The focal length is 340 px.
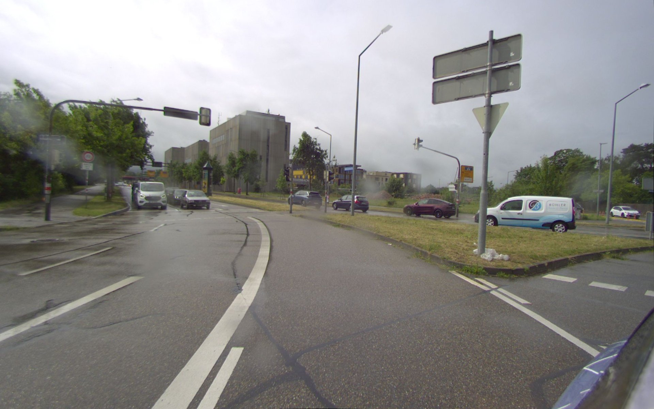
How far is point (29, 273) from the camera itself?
593 cm

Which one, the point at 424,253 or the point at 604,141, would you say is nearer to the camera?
the point at 424,253

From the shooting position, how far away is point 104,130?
28395 millimetres

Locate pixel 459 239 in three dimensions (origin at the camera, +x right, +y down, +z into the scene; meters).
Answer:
(4.11, 1.12, 10.14)

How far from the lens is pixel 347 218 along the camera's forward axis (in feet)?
54.7

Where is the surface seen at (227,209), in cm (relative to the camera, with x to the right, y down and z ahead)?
(-712, 64, 2528)

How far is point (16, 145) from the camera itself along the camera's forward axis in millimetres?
22938

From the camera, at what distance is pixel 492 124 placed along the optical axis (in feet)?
25.2

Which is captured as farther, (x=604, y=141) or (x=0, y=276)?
(x=604, y=141)

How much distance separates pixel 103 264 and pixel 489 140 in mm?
8609

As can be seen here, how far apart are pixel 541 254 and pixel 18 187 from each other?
104 ft

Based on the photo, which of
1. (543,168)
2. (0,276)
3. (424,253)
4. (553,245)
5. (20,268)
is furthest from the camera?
(543,168)

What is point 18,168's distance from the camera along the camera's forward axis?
24.5m

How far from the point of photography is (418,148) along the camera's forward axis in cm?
2678

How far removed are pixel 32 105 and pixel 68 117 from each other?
2632mm

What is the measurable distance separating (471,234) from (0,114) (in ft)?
101

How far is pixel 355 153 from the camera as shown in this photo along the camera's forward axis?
20.4 metres

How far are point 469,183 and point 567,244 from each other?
76.3 feet

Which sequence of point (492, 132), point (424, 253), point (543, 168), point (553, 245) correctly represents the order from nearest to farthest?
point (492, 132) < point (424, 253) < point (553, 245) < point (543, 168)

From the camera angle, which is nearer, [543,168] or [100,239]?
[100,239]

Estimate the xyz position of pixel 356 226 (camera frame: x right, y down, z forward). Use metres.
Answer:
(1.40, 1.04, 13.88)

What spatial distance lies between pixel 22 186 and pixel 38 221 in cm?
1368

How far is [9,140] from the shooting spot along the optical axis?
22.7 meters
